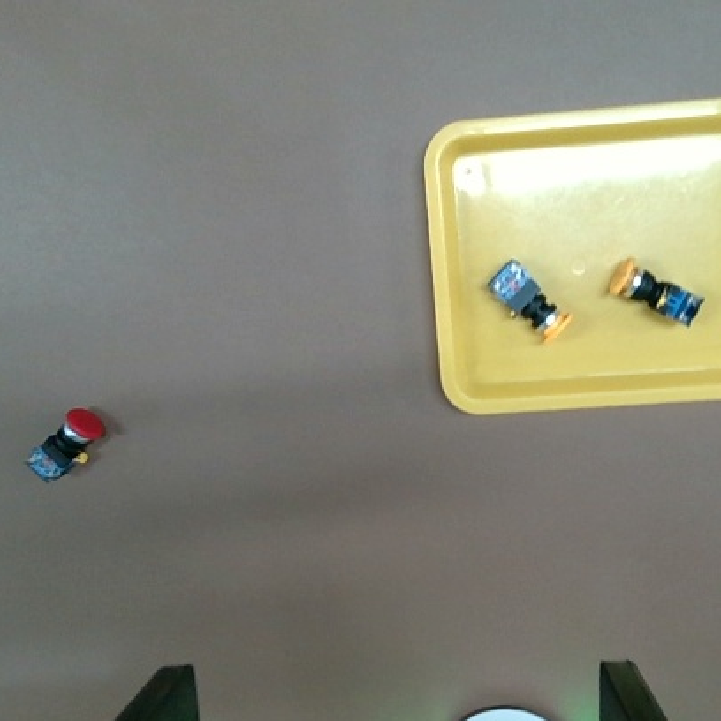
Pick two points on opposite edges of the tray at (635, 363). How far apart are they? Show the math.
Physical size ≈ 26.6 cm
Edges: (612, 108), (635, 406)
Apparent size = √((635 - 612)² + (406 - 108)²) = 299 px
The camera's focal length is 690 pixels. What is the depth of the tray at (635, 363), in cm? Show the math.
Distance from the camera = focal length × physical size / apparent size = 690 × 26.6 / 299 = 61.4 cm
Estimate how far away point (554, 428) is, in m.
0.69
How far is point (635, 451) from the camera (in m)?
0.69
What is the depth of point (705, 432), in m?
0.68
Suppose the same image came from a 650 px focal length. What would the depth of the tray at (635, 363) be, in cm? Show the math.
Distance from the camera = focal length × physical size / apparent size = 650 × 26.6 / 299 = 57.8 cm
